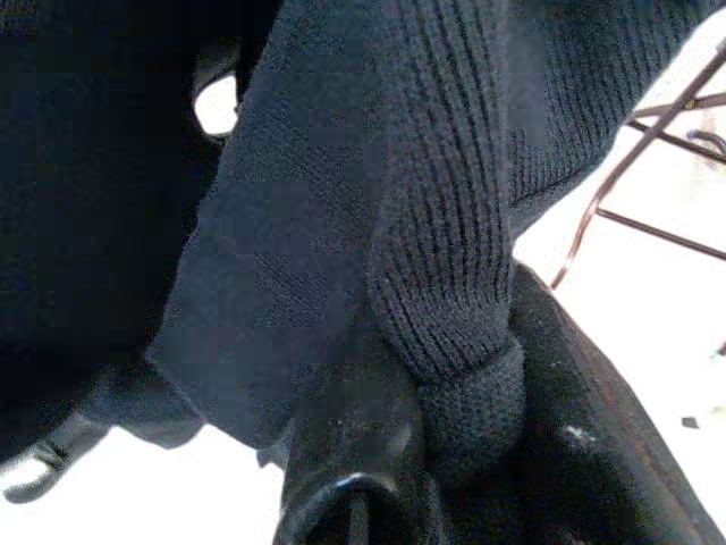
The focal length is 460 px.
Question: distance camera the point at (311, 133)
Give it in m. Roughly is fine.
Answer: The depth is 0.09m.

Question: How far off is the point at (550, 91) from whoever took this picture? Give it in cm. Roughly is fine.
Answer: Estimated at 8cm.

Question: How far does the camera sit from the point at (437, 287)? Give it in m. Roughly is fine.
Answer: I'd say 0.06m.

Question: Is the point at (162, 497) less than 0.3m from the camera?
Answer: No.

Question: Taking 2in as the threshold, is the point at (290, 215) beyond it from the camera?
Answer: Yes.

